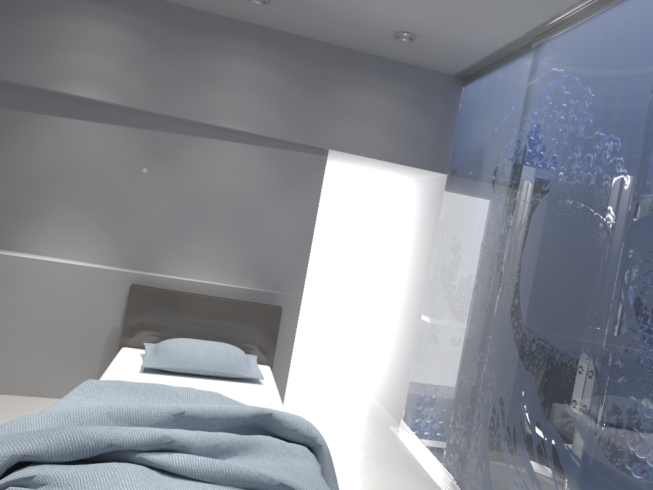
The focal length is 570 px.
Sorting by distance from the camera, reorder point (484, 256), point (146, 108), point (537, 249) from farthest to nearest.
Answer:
point (146, 108)
point (484, 256)
point (537, 249)

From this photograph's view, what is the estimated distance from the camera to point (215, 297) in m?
3.92

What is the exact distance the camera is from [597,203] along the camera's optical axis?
8.27 ft

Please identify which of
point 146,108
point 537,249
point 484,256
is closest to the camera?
point 537,249

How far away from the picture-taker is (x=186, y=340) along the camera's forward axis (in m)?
3.50

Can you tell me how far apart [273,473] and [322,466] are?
0.43 m

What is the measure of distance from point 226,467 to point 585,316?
1.62 metres

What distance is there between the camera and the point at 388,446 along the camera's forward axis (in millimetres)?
3949

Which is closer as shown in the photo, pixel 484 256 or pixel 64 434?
pixel 64 434

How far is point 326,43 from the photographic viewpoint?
13.4 feet

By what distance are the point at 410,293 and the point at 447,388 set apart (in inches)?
46.2

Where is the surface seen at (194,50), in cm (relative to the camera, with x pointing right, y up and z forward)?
(-91, 134, 389)

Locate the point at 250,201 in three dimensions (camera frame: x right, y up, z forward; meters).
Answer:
(-0.55, 0.32, 4.09)

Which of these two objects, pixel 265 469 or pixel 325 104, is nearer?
pixel 265 469

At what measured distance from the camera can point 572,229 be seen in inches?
105

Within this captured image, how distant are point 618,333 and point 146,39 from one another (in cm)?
334

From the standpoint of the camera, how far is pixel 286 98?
4.05m

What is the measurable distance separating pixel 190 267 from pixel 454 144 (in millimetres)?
2165

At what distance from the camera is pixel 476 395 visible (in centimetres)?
327

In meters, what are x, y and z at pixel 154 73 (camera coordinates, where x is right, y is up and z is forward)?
(-1.17, 1.16, 3.85)

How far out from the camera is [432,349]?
4045 mm

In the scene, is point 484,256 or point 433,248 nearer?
point 484,256

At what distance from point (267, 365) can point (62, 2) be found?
2.75 m
